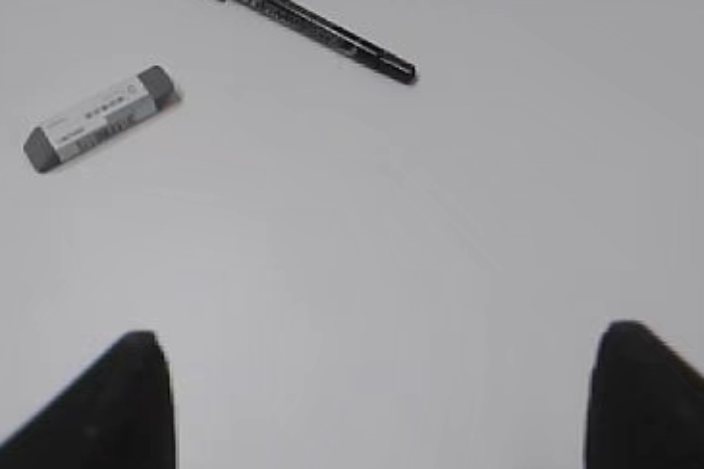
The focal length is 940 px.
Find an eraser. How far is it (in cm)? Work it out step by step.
Position in the image: (103, 118)
Edges: (28, 156), (172, 81)
Span in the image = √((172 − 28)² + (156 − 81)²) = 162 px
Physical span ≈ 6.5 cm
Distance = focal length × physical span / span in the image = 940 × 6.5 / 162 = 37.7 cm
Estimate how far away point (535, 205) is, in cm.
38.0
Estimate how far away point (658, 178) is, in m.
0.386
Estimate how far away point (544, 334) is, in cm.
35.4
